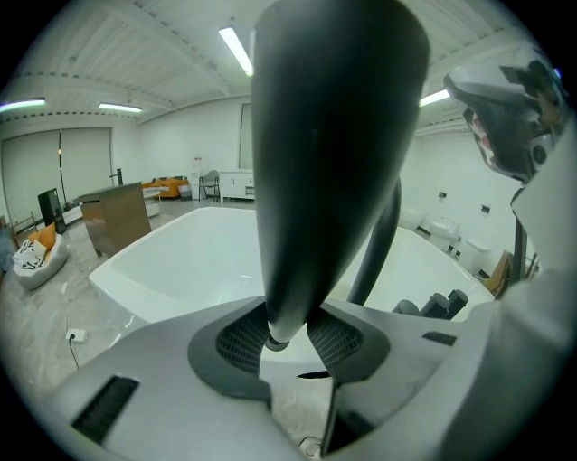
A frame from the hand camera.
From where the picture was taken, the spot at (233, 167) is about 3373 mm away.
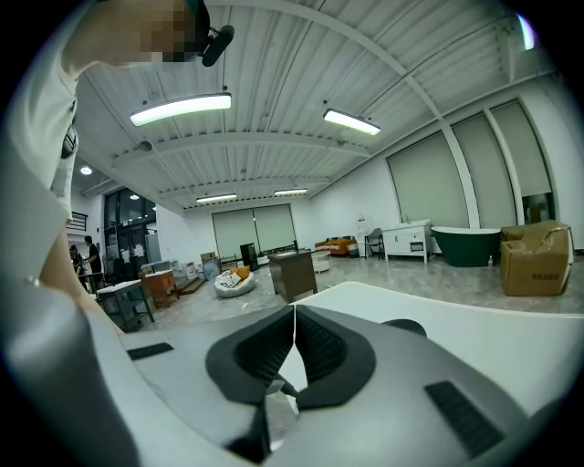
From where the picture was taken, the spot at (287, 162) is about 3421 mm away.
